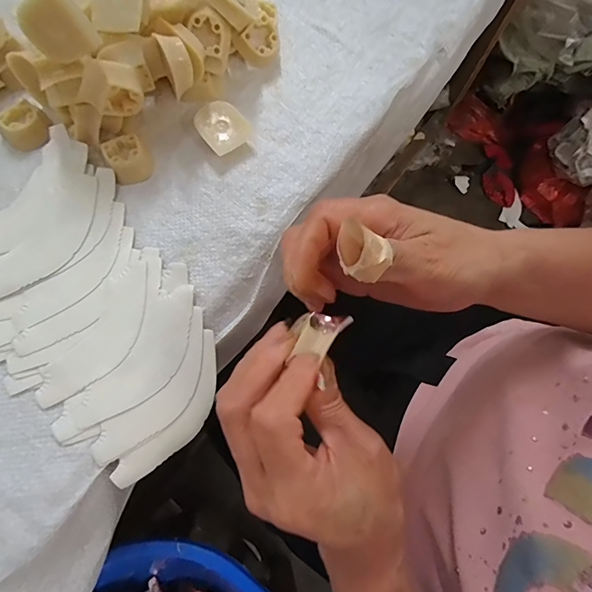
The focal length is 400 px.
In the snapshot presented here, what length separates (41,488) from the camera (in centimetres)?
26.0

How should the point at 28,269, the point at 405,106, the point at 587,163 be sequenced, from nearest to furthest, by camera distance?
the point at 28,269
the point at 405,106
the point at 587,163

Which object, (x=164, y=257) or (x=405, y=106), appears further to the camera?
(x=405, y=106)

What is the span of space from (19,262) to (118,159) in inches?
4.30

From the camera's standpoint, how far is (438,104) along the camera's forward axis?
1015 millimetres

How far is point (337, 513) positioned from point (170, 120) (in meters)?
0.34

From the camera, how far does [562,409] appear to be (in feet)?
0.75

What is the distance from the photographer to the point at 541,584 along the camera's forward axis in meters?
0.17

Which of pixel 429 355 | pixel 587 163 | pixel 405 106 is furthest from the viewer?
pixel 587 163

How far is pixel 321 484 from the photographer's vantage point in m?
0.17

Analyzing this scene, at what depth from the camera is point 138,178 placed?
1.106 feet

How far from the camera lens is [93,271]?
304 millimetres

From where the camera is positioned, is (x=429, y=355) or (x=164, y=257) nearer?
(x=164, y=257)

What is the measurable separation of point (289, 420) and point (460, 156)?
1263mm

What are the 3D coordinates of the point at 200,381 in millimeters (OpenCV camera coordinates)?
(-70, 62, 292)

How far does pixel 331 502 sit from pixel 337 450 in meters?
0.03

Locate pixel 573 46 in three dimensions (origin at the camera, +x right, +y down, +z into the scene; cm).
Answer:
(65.4, -59.0, 94.6)

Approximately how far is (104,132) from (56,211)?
0.268 feet

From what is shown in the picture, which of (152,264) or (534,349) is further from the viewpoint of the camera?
(152,264)

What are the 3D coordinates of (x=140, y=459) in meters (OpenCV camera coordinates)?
(-0.107, 0.112, 0.276)

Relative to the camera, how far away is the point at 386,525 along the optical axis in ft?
0.62

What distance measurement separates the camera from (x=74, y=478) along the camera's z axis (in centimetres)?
26.4

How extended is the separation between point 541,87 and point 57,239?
1.29 metres
